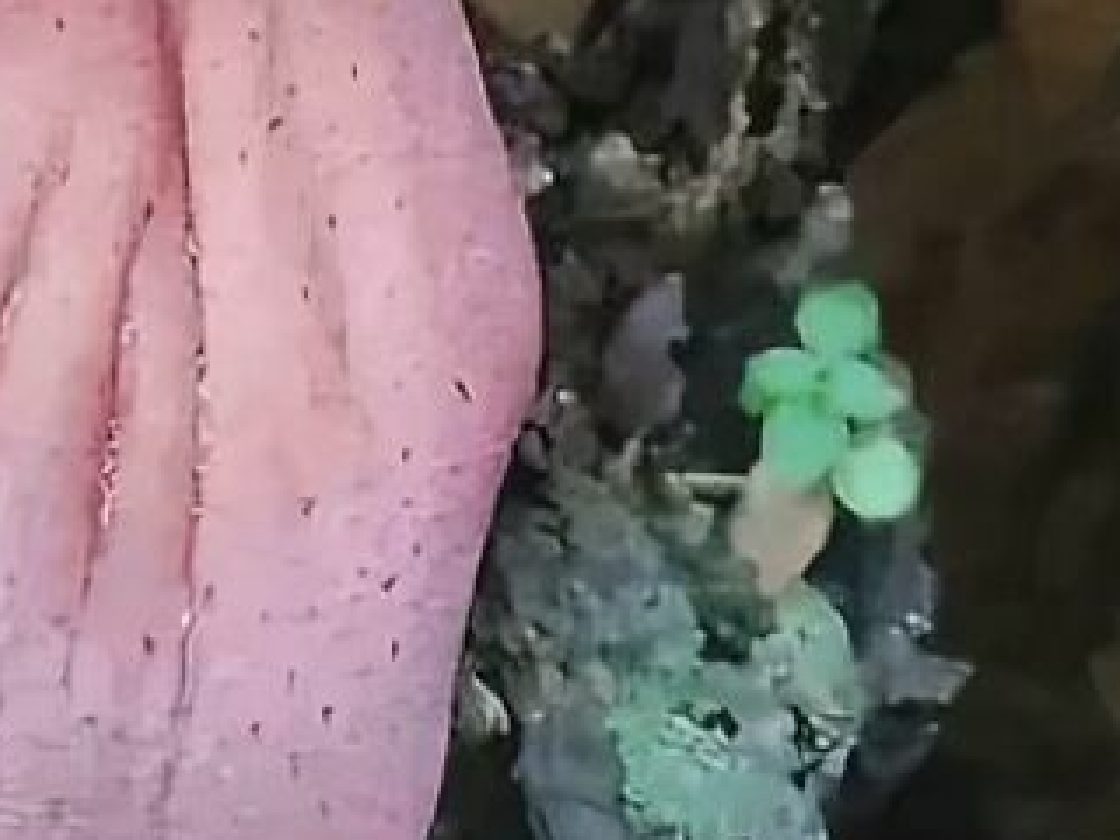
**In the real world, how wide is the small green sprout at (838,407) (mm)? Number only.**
13

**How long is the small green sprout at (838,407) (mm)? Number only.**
20

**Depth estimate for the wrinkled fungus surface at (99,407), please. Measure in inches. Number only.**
13.9

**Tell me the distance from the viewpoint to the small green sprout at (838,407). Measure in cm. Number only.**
39.7

